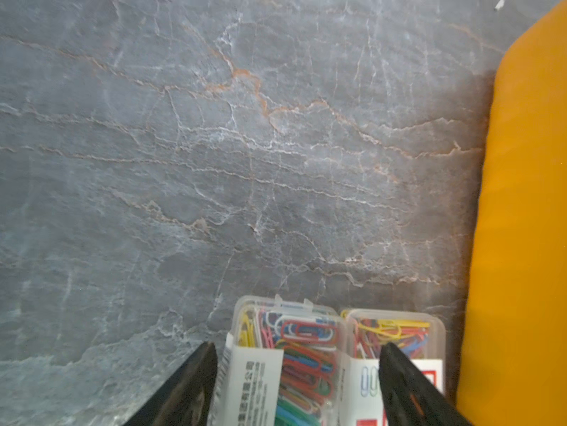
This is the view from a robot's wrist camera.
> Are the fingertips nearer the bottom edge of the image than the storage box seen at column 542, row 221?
Yes.
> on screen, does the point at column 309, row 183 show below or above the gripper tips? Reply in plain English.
In the shot, the point at column 309, row 183 is above the gripper tips.
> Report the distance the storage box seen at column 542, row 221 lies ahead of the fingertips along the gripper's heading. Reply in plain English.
The axial distance from the jaws to the storage box seen at column 542, row 221 is 3.6 centimetres.
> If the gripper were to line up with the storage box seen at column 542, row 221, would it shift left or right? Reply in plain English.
Aligning the TCP with the storage box seen at column 542, row 221 requires a shift to the right.
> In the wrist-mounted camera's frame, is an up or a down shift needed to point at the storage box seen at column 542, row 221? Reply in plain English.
Seen from the hand camera, aiming at the storage box seen at column 542, row 221 calls for a shift up.
